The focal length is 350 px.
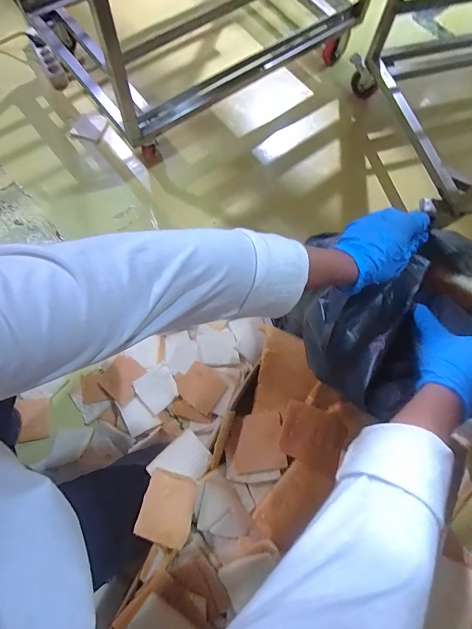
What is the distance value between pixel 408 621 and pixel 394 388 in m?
0.24

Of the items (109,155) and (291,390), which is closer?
(291,390)

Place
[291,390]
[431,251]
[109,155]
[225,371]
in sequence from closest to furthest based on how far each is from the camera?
1. [431,251]
2. [291,390]
3. [225,371]
4. [109,155]

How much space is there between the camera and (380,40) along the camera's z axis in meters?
1.10

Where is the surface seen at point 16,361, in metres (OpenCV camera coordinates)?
(-0.131, 0.028, 0.212)

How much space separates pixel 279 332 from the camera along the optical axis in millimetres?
690

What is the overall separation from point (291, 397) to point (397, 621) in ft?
1.54

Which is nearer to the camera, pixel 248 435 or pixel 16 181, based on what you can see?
pixel 248 435

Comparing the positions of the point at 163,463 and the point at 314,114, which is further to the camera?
the point at 314,114

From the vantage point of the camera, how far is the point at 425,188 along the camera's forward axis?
1180 mm

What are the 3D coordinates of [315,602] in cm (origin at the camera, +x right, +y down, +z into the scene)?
(5.3, 19.1, 23.5)

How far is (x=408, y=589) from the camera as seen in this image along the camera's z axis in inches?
9.34

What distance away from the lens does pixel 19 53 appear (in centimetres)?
128.0

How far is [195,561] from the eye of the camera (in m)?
0.59

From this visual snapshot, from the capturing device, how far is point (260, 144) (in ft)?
4.02

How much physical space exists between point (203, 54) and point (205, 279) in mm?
1354

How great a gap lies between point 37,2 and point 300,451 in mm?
1555

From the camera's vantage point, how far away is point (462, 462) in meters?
0.65

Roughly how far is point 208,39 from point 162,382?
4.301ft

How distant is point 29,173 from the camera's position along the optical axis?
1081 mm

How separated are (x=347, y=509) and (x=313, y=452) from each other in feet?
1.23

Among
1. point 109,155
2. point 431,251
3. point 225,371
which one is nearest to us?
point 431,251

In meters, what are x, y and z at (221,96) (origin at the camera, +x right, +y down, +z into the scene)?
(-0.044, -0.658, 1.071)
